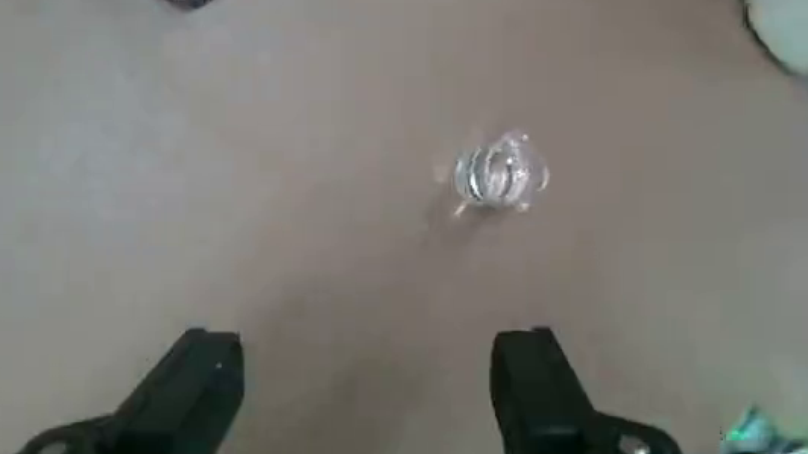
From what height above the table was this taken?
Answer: It's 41.0 cm up.
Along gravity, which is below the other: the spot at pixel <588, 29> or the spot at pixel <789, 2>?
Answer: It's the spot at pixel <588, 29>.
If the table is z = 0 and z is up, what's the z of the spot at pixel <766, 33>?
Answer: It's 1.9 cm up.
